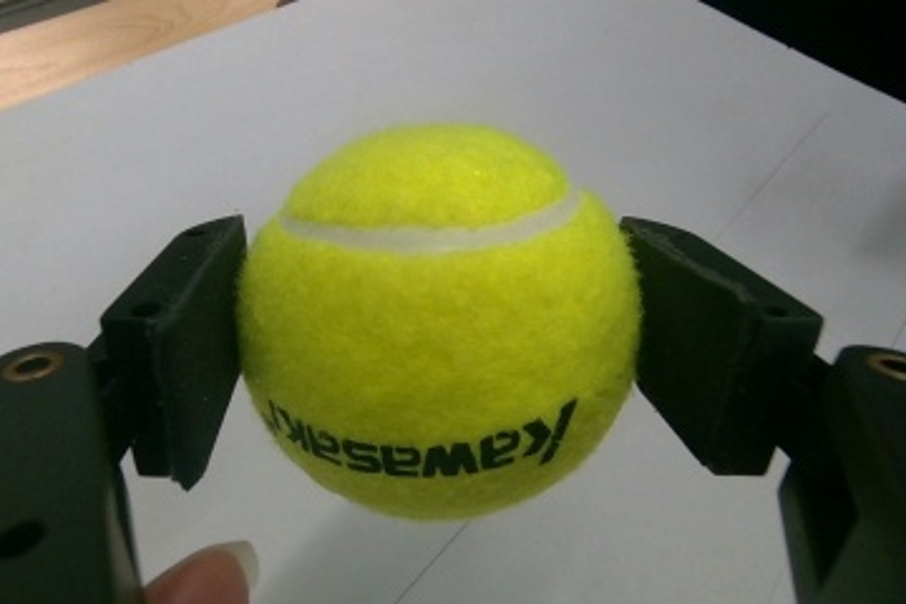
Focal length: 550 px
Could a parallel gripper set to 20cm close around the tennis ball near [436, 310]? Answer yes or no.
Yes.
